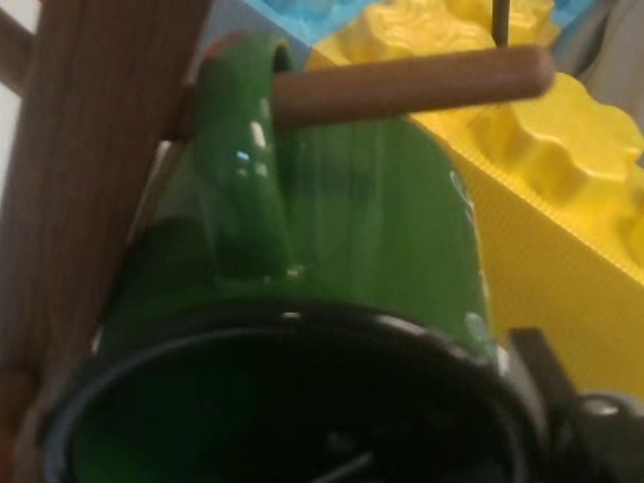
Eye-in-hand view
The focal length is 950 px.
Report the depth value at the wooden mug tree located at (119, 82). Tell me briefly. It's 15.0 cm away.
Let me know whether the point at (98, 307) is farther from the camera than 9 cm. yes
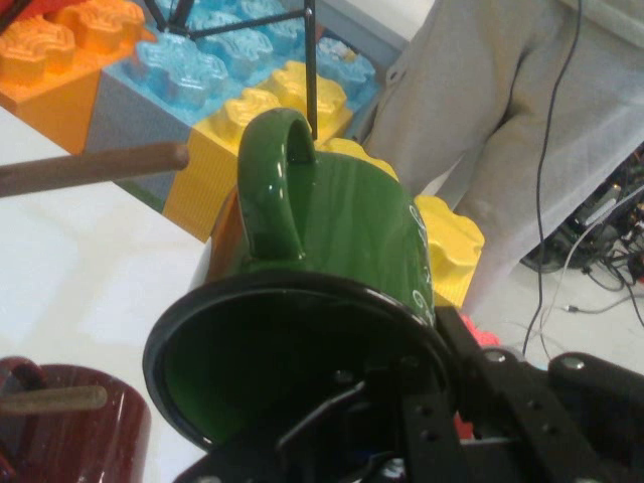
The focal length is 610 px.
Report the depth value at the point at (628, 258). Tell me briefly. It's 213.0 cm away.
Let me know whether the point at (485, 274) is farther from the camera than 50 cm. yes
